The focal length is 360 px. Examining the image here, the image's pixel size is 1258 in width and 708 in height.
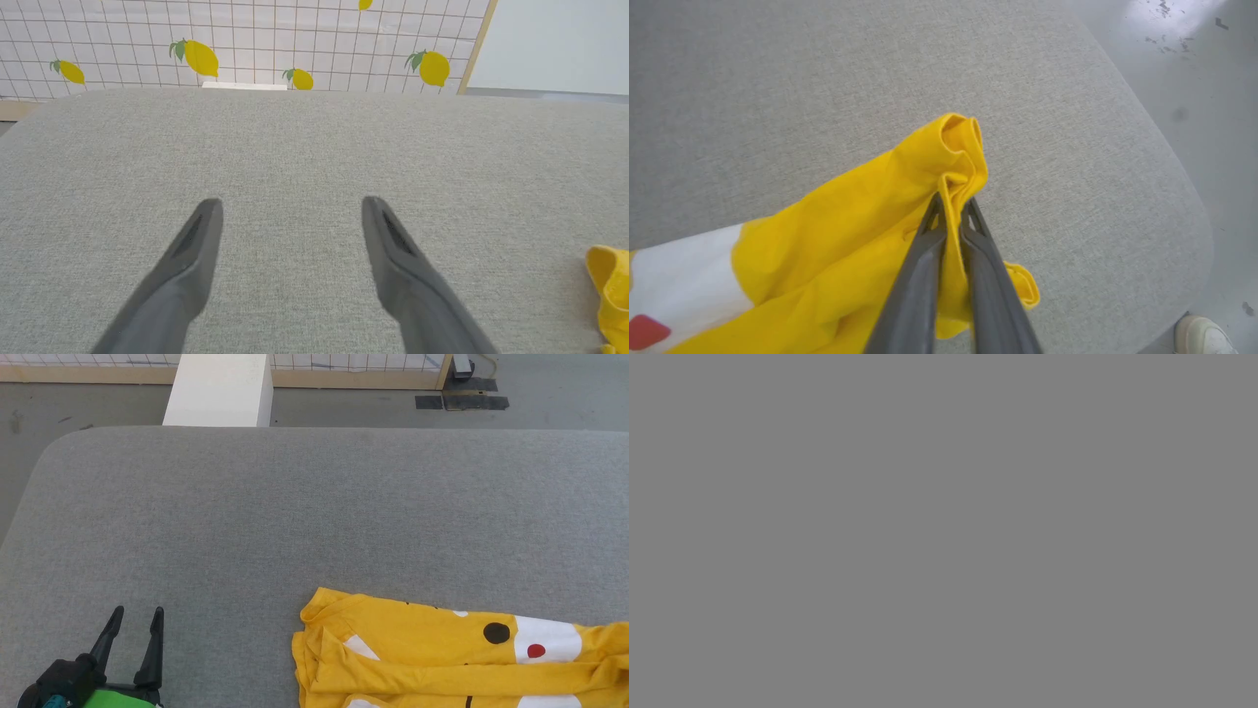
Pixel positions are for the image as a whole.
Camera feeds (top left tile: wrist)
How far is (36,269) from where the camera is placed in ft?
0.647

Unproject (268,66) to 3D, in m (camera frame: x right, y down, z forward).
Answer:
(-0.116, -0.279, 0.893)

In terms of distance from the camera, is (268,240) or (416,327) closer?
(416,327)

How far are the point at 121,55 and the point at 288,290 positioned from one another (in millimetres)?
874

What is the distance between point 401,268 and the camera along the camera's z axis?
81 millimetres

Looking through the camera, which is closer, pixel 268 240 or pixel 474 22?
pixel 268 240

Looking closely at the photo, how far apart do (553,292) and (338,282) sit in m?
0.124

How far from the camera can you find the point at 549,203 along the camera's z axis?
275 millimetres

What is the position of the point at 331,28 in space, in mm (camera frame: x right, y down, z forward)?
(39, -352, 848)

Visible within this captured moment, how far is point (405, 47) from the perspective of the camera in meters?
0.898

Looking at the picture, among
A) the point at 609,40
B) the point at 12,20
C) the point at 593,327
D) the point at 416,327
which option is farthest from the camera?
the point at 609,40

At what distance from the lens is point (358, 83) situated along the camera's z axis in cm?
93.7

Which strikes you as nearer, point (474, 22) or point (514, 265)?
point (514, 265)

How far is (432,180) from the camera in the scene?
0.285 m

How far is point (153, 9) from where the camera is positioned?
0.781 metres

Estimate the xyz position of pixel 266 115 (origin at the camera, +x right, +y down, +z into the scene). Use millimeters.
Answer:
(-49, -63, 357)

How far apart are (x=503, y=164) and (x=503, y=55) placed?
97.2 centimetres

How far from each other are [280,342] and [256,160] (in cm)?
15.4

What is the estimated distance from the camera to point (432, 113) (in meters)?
0.394

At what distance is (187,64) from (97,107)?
556 mm

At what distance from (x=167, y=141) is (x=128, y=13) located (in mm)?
660

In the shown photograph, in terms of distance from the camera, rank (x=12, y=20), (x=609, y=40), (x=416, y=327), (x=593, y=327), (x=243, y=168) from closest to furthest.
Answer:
(x=416, y=327)
(x=593, y=327)
(x=243, y=168)
(x=12, y=20)
(x=609, y=40)

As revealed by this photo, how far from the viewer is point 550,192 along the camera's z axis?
0.939ft
